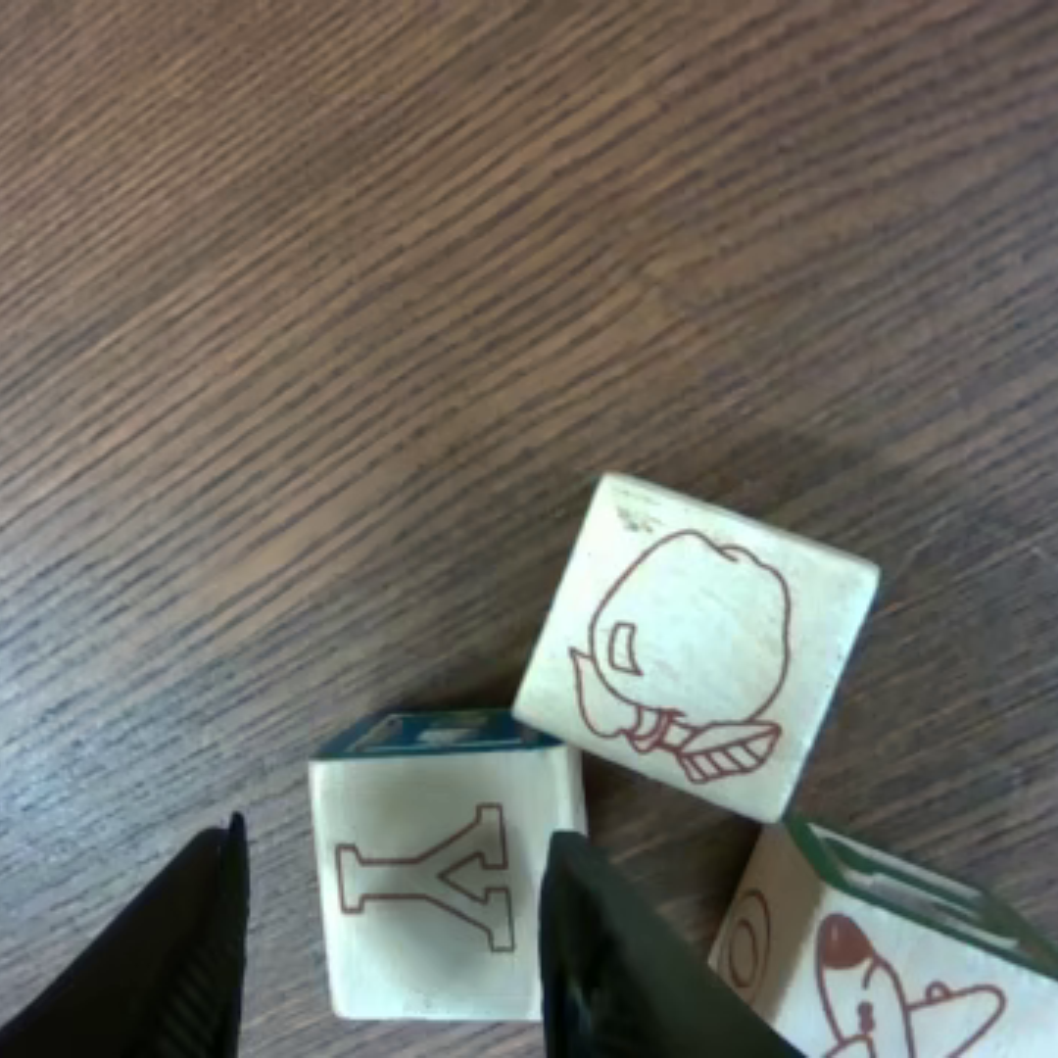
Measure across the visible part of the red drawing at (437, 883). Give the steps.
Actual size ≈ 1.9 cm
Endpoints: (338, 892), (508, 877)
Apparent size = √((508 − 338)² + (892 − 877)²) = 171 px
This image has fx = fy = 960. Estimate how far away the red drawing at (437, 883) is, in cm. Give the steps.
Distance from the camera = focal length × actual size / apparent size = 960 × 1.9 / 171 = 10.7 cm
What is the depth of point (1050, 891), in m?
0.120
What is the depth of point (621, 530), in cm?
10.2
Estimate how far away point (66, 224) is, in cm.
14.9
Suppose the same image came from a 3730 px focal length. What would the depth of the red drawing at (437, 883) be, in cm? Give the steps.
Distance from the camera = focal length × actual size / apparent size = 3730 × 1.9 / 171 = 41.4 cm
